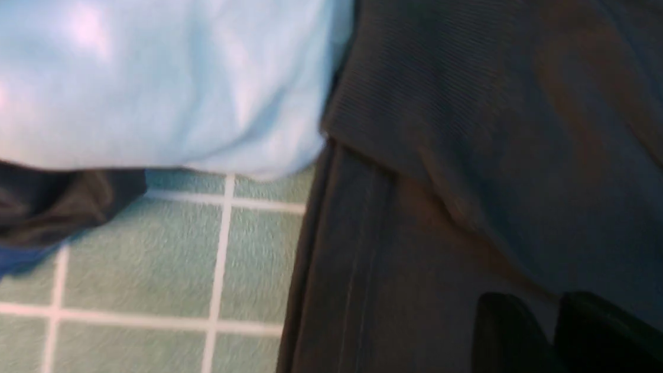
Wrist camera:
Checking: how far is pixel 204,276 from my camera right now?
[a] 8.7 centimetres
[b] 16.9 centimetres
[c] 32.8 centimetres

b

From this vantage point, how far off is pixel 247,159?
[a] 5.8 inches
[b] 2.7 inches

a

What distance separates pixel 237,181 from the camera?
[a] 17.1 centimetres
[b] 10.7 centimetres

a

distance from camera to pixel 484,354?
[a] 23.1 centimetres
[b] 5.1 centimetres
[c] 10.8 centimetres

c

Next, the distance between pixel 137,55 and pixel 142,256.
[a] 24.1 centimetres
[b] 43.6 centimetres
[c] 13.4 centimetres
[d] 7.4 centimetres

d

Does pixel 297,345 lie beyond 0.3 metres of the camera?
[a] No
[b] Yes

a

